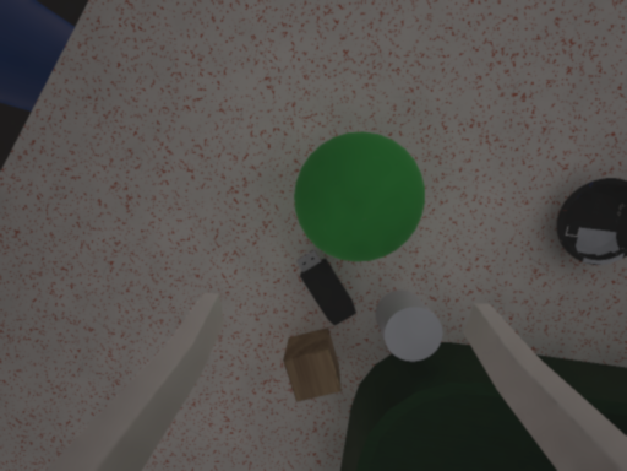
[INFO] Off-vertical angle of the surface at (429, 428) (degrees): 90
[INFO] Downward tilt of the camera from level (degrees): 81
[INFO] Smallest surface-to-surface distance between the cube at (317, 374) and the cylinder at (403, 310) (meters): 0.033
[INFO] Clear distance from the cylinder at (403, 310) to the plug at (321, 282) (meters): 0.014
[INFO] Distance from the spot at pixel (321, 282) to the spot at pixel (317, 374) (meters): 0.055
